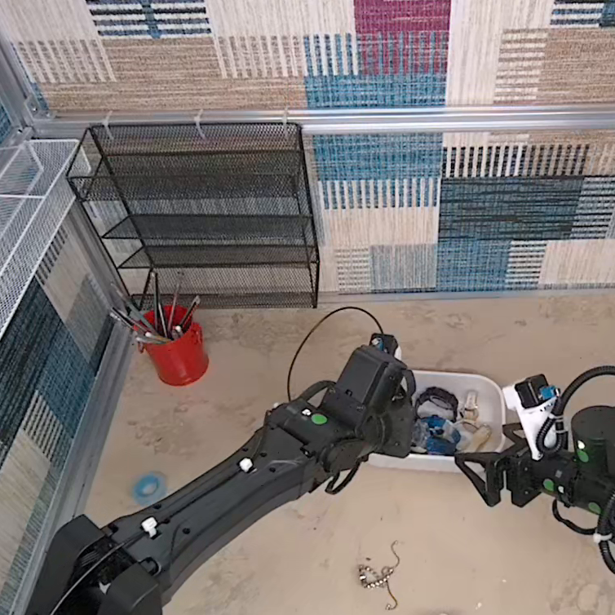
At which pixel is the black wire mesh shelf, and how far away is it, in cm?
(204, 210), 110.9 cm
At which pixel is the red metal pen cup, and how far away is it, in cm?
(181, 359), 106.6 cm
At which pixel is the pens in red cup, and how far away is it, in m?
(162, 329), 1.066 m
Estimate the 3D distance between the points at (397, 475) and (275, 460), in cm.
45.1
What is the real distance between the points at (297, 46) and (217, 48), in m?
0.113
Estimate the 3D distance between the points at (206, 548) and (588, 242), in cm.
94.4
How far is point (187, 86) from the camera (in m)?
0.924
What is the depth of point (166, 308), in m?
1.062
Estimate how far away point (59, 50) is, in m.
0.877
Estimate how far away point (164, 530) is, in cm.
46.9
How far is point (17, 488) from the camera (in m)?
0.927
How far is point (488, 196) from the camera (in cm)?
110.2
